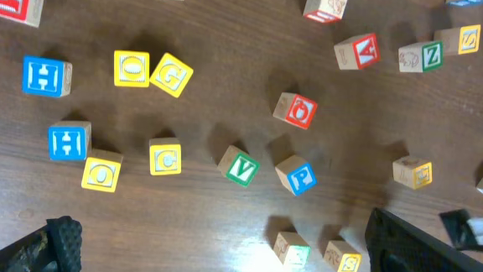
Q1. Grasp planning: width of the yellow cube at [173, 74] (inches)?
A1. 1.2 inches

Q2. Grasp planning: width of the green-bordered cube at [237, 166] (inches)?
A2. 1.5 inches

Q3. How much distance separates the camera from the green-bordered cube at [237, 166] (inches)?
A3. 11.3 inches

